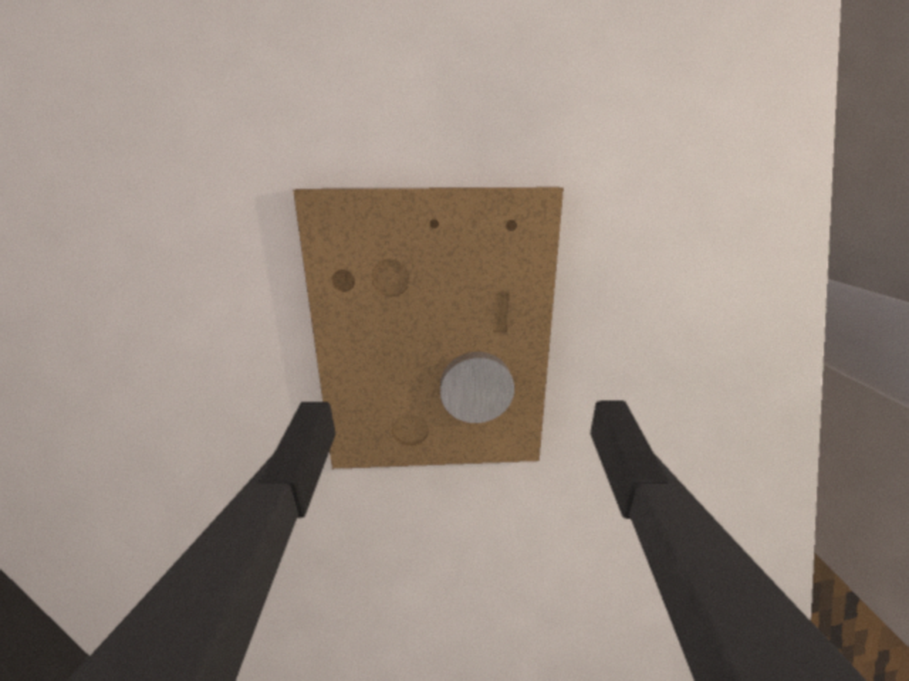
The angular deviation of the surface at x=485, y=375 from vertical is 90 deg.
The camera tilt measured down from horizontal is 67 deg.
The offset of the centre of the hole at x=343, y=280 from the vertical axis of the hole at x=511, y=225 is 3.8 in.
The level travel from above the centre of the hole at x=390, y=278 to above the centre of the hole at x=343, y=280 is 1.0 in.
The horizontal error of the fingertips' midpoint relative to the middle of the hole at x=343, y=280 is 2.3 in.
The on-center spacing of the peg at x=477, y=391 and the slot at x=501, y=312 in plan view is 1.9 in.
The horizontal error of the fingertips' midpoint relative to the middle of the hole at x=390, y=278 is 1.4 in.
